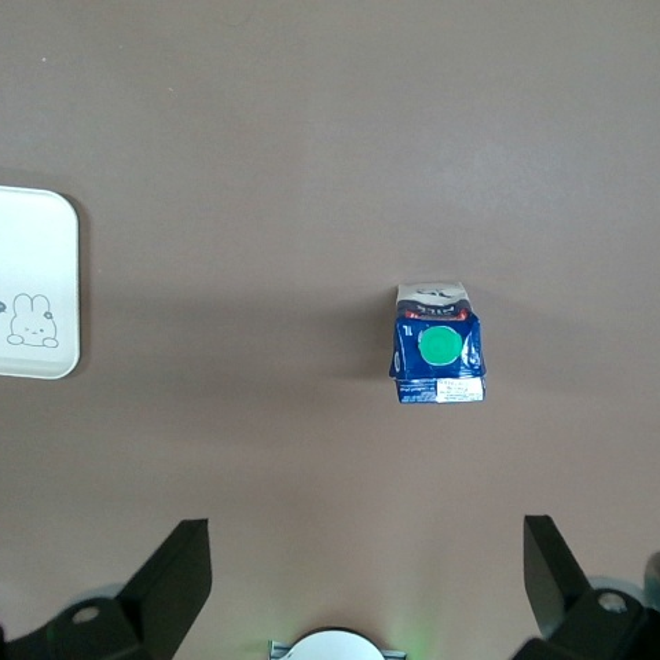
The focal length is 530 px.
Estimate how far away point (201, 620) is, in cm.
70.5
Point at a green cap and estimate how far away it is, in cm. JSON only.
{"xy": [440, 343], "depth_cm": 46.2}
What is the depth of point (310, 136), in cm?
59.2
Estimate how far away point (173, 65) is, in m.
0.58
